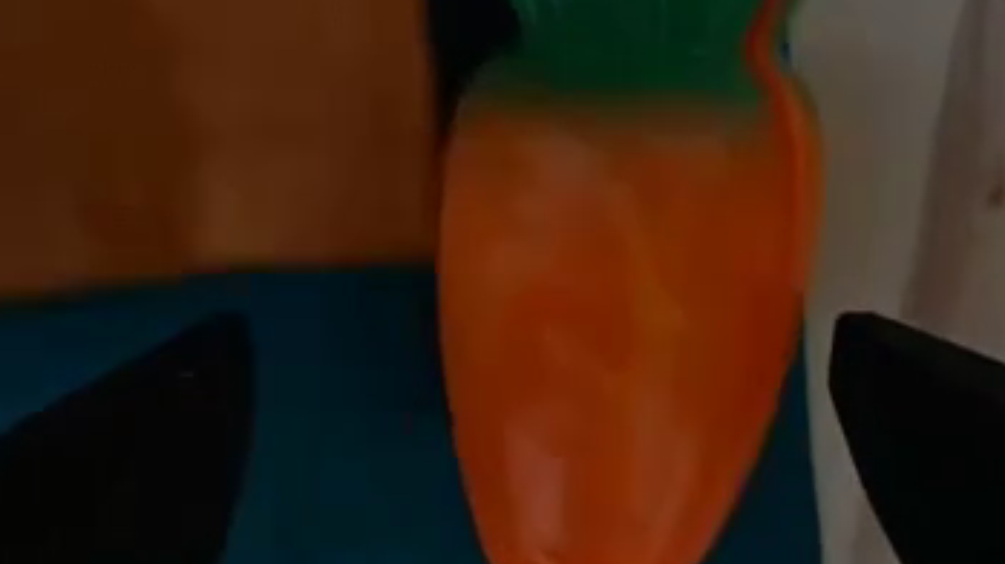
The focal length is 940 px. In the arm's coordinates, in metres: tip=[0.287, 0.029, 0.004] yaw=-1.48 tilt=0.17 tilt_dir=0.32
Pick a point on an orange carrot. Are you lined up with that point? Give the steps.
Orange carrot: pixel (626, 366)
Going straight down, the gripper lands at: (550, 364)
Gap right in the image ≈ 0.007 m
Gap up in the image ≈ 0.006 m
Image right, in the arm's axes = (cos(yaw), sin(yaw)) = (cos(-1.48), sin(-1.48)) = (0.091, -0.996)
Image up, in the arm's axes = (-sin(yaw), cos(yaw)) = (0.996, 0.091)
Move = gap right · image right + gap up · image up = 0.007 · (0.091, -0.996) + 0.006 · (0.996, 0.091) = (0.007, -0.006) m
Goal = tip + move = (0.287, 0.029) + (0.007, -0.006) = (0.294, 0.023) m
Length of the move = √(0.007² + (-0.006)²) = 0.009 m
Lined up (within 0.02 m)? 0.009 < 0.02, so yes
